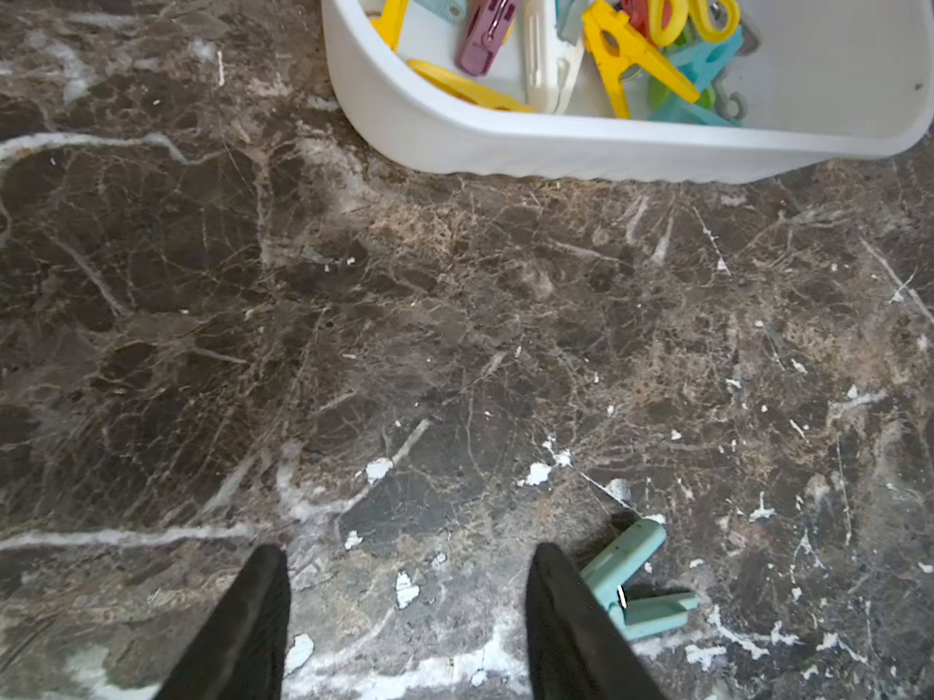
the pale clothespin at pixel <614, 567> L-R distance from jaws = Right by 76 millimeters
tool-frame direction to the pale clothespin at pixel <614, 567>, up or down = Down
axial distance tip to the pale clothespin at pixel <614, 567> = 61 millimeters
